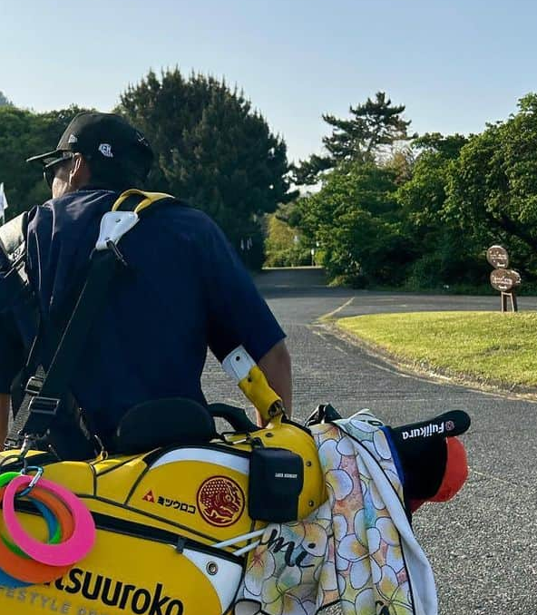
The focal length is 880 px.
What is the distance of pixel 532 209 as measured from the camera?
32.0 meters

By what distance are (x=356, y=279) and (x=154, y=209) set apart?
34921 mm

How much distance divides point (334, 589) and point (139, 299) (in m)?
0.72

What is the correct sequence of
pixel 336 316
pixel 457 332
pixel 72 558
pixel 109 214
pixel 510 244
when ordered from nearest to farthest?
pixel 72 558
pixel 109 214
pixel 457 332
pixel 336 316
pixel 510 244

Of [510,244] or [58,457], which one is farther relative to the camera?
[510,244]

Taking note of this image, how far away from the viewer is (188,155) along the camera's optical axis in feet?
147

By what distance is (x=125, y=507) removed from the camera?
155 centimetres

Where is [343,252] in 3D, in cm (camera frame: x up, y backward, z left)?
(221, -3709, -305)

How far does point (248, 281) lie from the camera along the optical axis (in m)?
2.07

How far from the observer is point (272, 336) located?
209 centimetres

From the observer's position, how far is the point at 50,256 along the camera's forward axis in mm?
1937

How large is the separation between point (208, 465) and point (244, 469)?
0.23ft

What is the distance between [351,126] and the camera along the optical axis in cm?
6365

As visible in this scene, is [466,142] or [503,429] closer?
[503,429]

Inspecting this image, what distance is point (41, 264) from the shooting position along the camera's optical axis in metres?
1.95

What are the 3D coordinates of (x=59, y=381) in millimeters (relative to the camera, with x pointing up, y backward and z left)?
(-154, -1829, 439)

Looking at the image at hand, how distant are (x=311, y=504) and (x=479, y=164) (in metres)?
34.1

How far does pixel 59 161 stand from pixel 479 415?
24.6ft

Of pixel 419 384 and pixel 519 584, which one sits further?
pixel 419 384

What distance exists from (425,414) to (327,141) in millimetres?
56631

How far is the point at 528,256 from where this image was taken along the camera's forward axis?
3439 cm

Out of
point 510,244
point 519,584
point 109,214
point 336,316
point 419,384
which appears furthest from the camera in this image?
point 510,244

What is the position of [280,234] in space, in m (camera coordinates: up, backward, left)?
(5.23, -65.37, -0.84)
